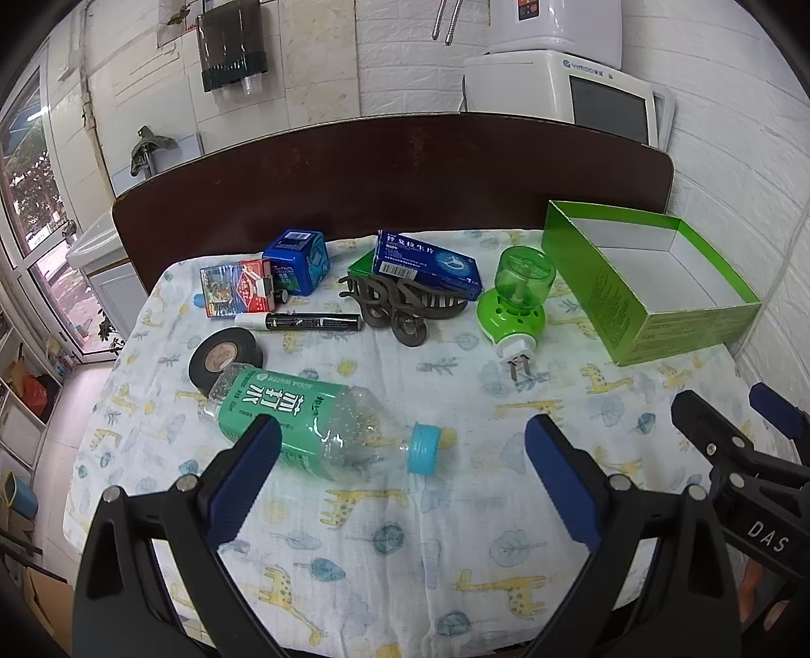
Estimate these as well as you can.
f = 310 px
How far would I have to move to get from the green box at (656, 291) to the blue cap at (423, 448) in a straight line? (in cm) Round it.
roughly 37 cm
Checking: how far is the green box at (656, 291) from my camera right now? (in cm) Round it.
roughly 30 cm
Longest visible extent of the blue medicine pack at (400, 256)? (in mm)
roughly 106 mm
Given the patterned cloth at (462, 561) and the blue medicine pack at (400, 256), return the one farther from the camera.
the blue medicine pack
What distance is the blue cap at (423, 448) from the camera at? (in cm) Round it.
roughly 16 cm
